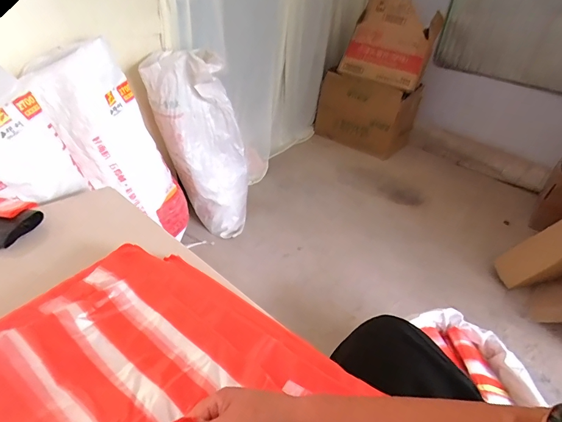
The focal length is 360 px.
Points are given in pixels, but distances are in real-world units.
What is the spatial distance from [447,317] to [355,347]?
0.41m

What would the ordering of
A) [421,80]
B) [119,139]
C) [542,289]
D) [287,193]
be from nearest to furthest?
[119,139] → [542,289] → [287,193] → [421,80]

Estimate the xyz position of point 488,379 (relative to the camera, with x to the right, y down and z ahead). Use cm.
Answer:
(45.9, 37.1, 80.6)

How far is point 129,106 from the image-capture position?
1068 millimetres

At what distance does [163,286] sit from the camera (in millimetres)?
625

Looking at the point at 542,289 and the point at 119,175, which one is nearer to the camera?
the point at 119,175

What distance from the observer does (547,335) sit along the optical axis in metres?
1.24

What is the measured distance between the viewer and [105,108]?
3.316 ft

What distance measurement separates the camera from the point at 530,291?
4.431 feet

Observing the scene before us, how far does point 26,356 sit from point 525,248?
149.2 cm

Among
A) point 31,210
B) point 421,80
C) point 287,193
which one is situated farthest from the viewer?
point 421,80

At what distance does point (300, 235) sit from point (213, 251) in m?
0.44

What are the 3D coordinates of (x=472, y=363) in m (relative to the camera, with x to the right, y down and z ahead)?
(0.440, 0.350, 0.839)

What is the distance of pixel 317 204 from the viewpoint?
185.4cm

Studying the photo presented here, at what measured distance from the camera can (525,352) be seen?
1.24 meters

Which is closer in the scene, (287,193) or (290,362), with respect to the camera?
(290,362)

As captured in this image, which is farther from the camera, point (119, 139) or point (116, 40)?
point (116, 40)

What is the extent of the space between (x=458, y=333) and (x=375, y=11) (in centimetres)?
177.8

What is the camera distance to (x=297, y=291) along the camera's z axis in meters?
1.37

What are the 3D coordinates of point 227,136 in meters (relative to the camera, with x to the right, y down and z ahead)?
(-0.199, -0.273, 1.345)

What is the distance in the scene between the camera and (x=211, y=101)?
4.055 feet

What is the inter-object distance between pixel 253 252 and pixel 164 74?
2.348 feet

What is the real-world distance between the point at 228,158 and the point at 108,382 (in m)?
1.01
